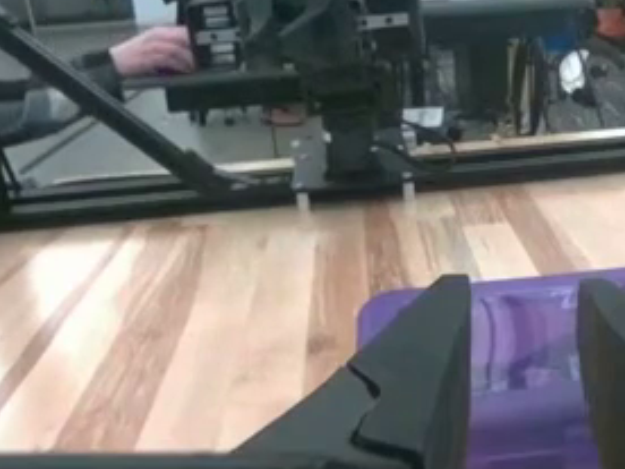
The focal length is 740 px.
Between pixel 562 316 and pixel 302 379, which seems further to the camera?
pixel 302 379

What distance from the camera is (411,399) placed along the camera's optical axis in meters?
0.068

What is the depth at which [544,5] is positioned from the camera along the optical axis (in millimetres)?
1188

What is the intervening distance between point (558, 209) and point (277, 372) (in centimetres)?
33.3

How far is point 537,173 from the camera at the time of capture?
0.756 meters

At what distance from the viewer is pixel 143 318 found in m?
0.573

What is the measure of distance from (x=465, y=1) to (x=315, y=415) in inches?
50.74

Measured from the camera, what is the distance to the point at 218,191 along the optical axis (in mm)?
784

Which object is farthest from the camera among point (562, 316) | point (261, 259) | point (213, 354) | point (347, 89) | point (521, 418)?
point (347, 89)

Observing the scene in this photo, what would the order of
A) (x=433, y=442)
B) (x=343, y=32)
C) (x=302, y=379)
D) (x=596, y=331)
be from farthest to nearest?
(x=343, y=32)
(x=302, y=379)
(x=596, y=331)
(x=433, y=442)

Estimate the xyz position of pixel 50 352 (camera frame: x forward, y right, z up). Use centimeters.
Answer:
(54.5, -17.1, -7.8)

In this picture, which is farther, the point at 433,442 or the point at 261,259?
the point at 261,259

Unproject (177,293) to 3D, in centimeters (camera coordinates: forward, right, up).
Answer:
(60.6, -10.0, -4.4)

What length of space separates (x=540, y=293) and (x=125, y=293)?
34.8cm

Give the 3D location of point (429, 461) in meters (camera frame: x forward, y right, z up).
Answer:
(0.064, 0.010, -0.020)

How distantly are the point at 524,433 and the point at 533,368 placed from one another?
1.44 inches

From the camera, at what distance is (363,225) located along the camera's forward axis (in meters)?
0.691

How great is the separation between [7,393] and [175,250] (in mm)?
218

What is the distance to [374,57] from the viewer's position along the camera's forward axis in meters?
0.593

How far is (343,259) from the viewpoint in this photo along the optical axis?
2.051 ft

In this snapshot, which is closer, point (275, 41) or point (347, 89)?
point (275, 41)

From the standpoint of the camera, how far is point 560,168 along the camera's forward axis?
2.477 feet

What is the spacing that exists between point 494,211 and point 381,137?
169mm
